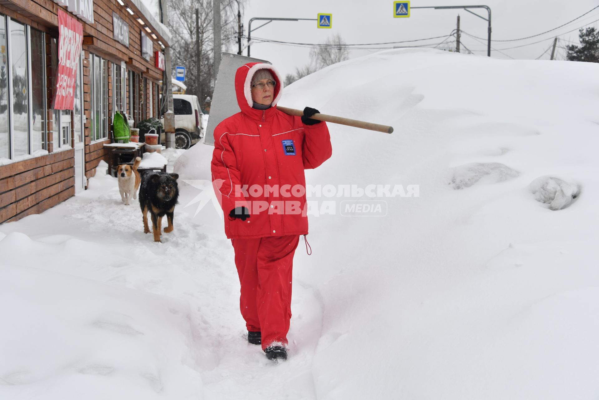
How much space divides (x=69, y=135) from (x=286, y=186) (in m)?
5.88

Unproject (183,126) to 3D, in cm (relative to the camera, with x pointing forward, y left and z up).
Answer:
(1739, 435, 277)

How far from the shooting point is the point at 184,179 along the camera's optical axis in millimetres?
7855

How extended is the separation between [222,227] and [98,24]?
17.5 feet

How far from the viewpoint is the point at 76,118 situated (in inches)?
305

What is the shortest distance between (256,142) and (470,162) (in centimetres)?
197

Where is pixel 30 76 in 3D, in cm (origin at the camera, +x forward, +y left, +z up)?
(590, 342, 157)

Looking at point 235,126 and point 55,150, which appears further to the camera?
point 55,150

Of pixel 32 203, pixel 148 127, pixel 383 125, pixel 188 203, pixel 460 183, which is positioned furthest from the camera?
pixel 148 127

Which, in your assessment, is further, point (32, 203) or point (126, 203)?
point (126, 203)

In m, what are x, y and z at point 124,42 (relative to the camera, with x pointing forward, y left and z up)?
(10.93, 4.14, 3.70)

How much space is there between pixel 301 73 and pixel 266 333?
54049 mm

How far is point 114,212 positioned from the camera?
6.57 metres

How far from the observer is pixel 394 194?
417cm

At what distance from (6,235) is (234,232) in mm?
2117

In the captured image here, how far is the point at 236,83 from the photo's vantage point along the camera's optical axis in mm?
2910

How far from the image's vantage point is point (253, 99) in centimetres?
290

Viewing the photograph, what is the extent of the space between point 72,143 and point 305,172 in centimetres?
398

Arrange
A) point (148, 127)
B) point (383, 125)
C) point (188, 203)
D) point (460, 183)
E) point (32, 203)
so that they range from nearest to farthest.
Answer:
point (383, 125)
point (460, 183)
point (32, 203)
point (188, 203)
point (148, 127)

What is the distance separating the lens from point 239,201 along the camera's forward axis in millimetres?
2729

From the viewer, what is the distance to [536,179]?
10.3ft

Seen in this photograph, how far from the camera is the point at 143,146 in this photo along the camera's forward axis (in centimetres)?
1344

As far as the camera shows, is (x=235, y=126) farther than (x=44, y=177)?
No
